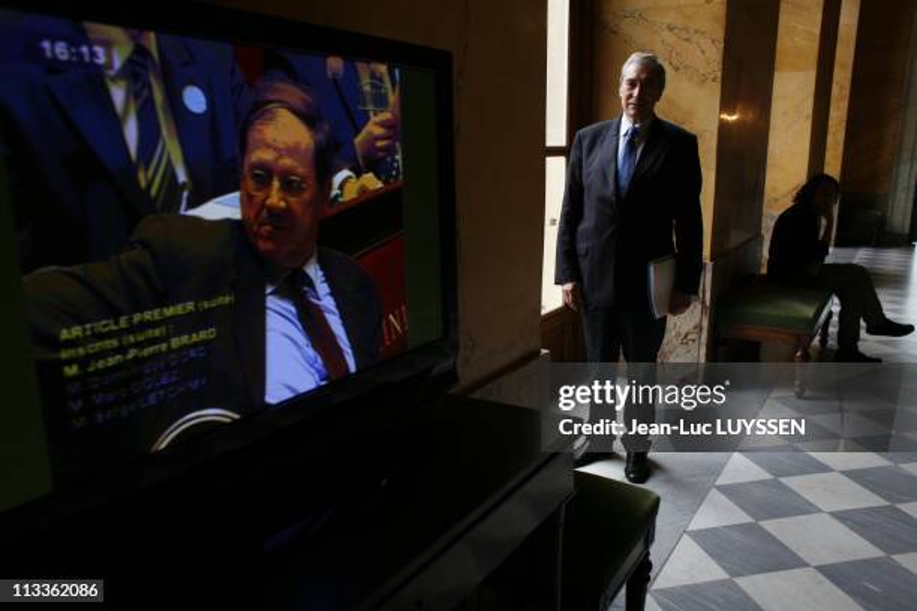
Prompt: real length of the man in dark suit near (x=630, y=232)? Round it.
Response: about 1.8 m

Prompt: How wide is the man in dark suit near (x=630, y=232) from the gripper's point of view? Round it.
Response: about 0.6 m

